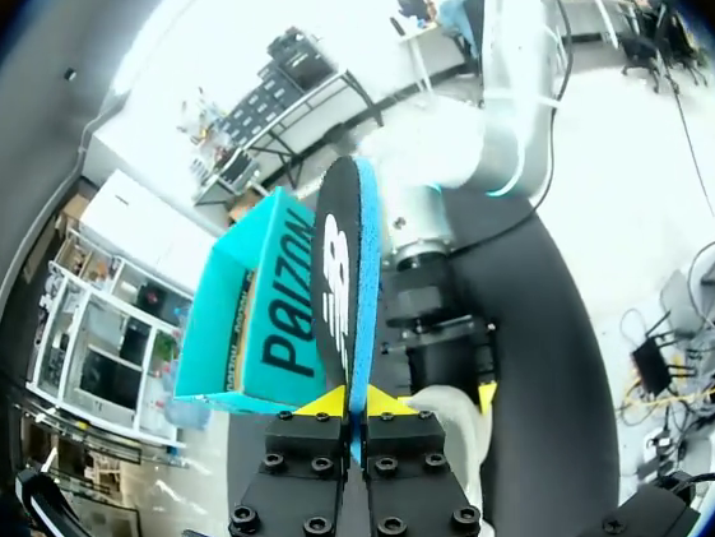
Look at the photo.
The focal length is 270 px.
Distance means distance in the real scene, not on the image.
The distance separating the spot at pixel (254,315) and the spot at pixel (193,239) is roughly 310.0 centimeters.
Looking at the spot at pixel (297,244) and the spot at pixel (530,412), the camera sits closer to the spot at pixel (530,412).
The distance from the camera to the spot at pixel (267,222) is 59.5 centimeters.
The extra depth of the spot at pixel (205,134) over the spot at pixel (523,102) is 235.7 centimeters.
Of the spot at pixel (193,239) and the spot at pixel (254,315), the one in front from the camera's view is the spot at pixel (254,315).
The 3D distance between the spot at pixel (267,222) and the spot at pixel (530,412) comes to 61.1 centimeters.
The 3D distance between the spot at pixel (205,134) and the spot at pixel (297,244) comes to 312.4 centimeters.
